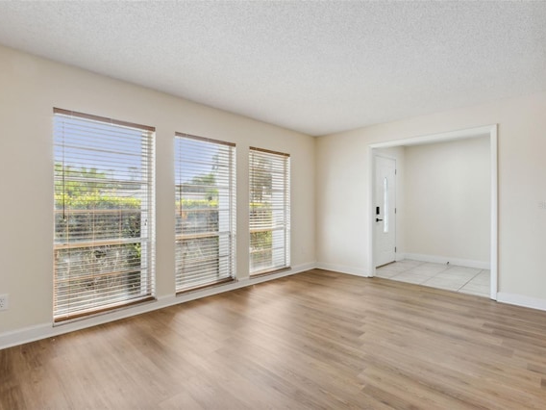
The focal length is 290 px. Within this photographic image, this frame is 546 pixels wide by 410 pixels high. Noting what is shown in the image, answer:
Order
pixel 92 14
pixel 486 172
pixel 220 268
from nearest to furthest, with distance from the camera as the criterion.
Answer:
pixel 92 14, pixel 220 268, pixel 486 172

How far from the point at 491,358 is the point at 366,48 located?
9.24 feet

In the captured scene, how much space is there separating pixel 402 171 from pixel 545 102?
123 inches

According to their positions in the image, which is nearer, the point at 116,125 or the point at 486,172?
the point at 116,125

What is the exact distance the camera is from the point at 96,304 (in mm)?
3074

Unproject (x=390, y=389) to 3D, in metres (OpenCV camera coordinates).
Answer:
(0.81, 1.26, 2.03)

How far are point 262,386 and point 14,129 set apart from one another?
120 inches

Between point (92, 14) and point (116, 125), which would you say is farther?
point (116, 125)

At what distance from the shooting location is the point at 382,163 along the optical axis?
5977 mm

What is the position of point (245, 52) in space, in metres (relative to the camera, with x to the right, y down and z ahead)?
(-0.25, -1.39, 2.65)

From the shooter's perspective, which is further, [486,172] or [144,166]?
[486,172]

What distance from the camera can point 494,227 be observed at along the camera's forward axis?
3.96 m

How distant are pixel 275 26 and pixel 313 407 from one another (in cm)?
271

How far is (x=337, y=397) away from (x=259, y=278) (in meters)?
2.89

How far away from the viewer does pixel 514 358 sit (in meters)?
2.46

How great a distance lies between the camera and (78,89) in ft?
9.61

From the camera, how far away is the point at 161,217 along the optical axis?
3.54 m

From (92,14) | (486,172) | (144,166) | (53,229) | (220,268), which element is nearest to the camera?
(92,14)

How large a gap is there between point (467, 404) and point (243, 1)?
3.02m

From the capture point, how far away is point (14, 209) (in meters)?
2.57

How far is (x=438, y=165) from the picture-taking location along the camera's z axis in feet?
20.8

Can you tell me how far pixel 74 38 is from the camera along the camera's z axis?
2403mm

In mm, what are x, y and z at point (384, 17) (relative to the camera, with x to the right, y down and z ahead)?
(820, -1384, 2186)
